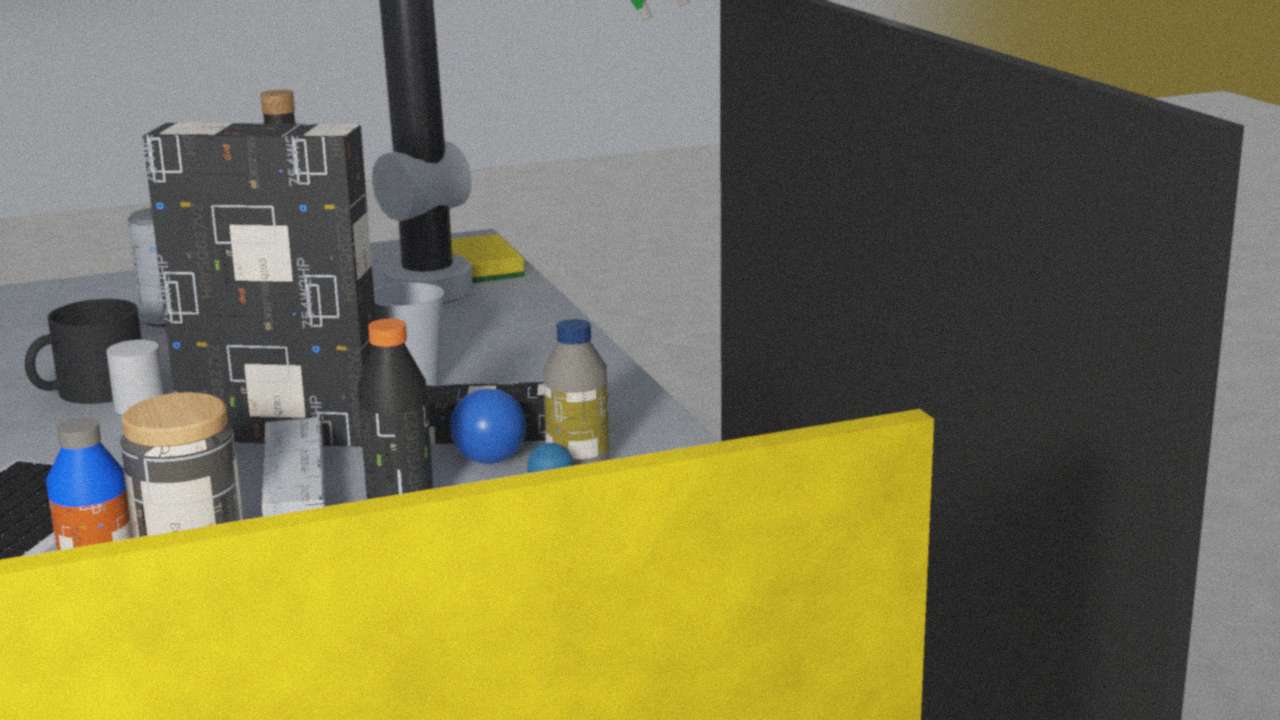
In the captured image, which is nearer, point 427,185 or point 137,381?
point 137,381

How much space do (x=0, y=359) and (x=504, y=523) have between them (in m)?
0.917

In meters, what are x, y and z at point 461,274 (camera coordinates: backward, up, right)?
(-1.933, 0.097, -0.203)

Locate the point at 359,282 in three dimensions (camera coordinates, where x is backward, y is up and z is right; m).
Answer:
(-1.501, 0.069, -0.248)

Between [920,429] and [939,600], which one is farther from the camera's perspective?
[939,600]

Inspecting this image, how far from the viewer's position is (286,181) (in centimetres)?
146.5

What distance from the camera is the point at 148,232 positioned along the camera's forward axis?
1832mm

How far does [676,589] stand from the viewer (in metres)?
1.149

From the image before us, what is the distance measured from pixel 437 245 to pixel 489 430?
50.7 cm

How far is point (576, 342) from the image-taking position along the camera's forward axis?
1449 millimetres

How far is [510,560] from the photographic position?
3.601ft

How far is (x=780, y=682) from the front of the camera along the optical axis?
120.5cm

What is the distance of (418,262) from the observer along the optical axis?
1.927 meters

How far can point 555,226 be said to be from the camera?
553.0cm

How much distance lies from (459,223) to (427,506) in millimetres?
4577

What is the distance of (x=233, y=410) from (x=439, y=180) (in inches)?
17.67

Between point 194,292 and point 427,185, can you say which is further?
point 427,185

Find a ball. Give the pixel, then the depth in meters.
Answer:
[488,426], 1.466 meters
